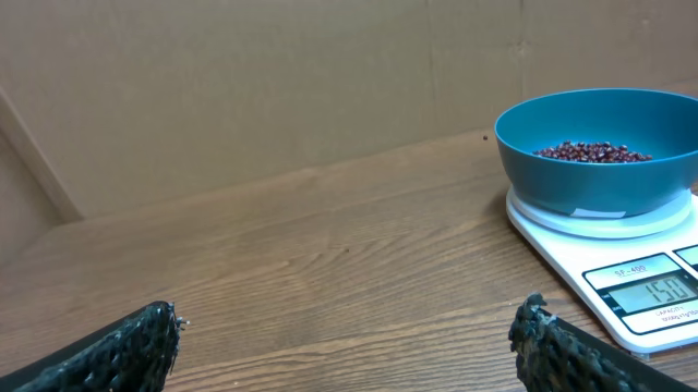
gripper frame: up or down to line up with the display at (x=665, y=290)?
down
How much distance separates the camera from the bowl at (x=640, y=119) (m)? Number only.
0.345
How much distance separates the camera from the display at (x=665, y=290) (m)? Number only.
0.249
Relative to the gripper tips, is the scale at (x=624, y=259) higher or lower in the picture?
higher
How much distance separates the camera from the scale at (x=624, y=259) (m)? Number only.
0.274
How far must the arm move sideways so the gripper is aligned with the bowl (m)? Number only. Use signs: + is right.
+0.286
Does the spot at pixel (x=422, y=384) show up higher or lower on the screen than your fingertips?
lower
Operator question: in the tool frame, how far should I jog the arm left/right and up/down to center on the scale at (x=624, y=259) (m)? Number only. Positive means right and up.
(+0.215, -0.092)
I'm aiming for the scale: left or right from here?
right
